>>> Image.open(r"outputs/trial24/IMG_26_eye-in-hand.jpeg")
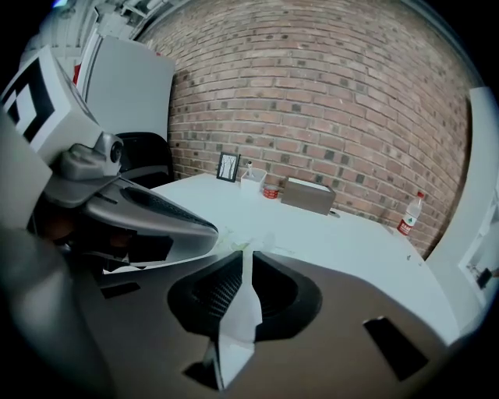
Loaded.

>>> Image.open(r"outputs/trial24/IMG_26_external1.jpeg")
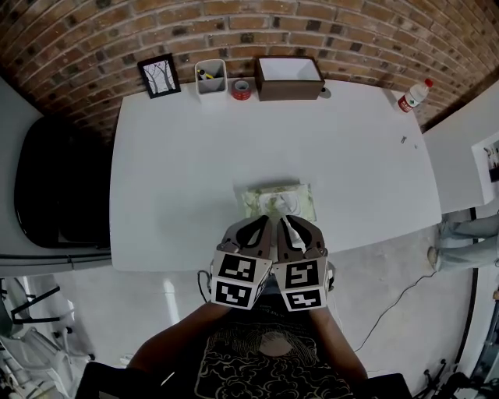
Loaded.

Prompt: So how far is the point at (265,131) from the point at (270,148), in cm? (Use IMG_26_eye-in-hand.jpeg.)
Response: roughly 8.0 cm

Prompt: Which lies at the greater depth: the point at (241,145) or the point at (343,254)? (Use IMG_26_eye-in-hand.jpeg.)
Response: the point at (241,145)

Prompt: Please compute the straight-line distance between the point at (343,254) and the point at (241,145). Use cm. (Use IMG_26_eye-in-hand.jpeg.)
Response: roughly 59.8 cm

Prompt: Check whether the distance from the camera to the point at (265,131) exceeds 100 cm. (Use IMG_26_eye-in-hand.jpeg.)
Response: no

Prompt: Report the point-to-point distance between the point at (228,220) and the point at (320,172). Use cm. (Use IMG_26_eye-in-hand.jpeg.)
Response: roughly 44.7 cm

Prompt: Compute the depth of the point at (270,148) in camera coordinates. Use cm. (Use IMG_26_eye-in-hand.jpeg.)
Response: roughly 52.4 cm

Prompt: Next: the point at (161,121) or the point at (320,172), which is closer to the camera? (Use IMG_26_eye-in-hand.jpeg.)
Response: the point at (320,172)

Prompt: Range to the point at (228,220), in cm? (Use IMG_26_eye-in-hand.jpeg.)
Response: roughly 33.3 cm

